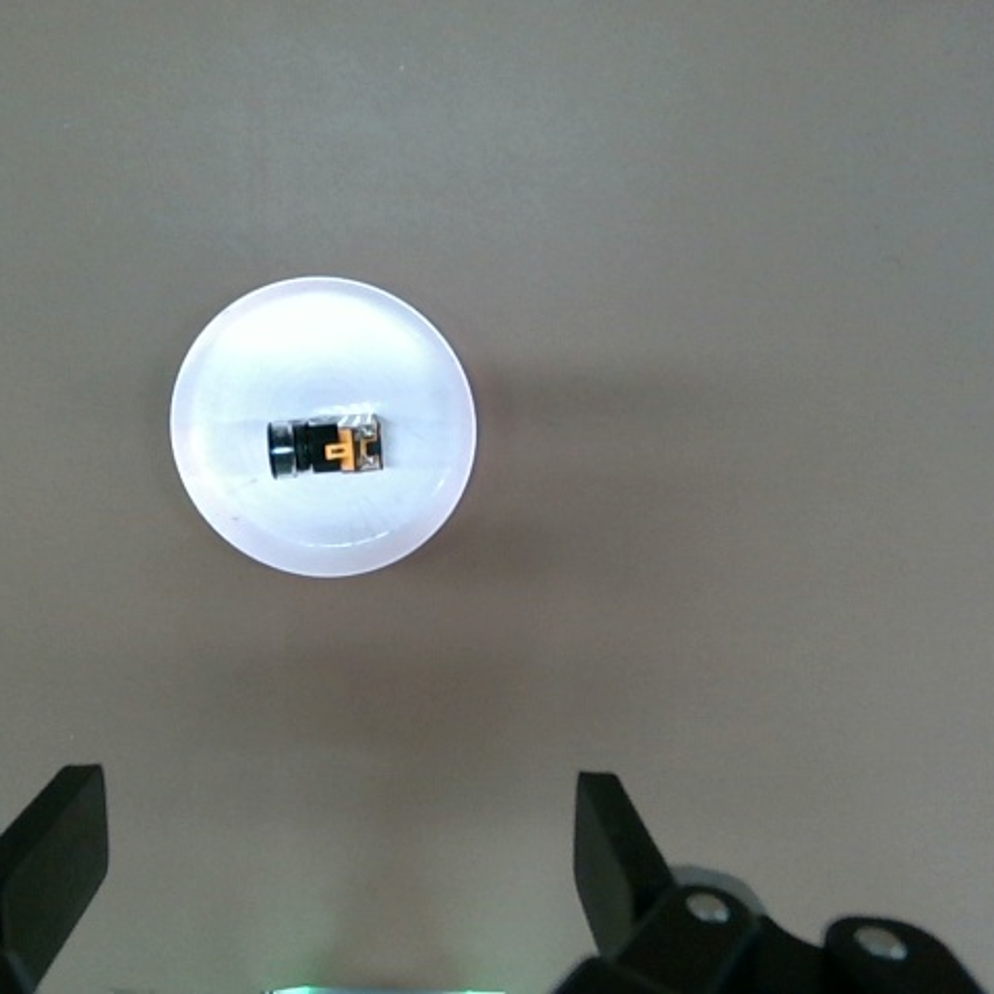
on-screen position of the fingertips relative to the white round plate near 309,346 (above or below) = below
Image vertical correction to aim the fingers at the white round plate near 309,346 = up
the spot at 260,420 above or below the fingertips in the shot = above
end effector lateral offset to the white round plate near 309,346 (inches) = 1.6 left
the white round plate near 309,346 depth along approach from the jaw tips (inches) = 13.3
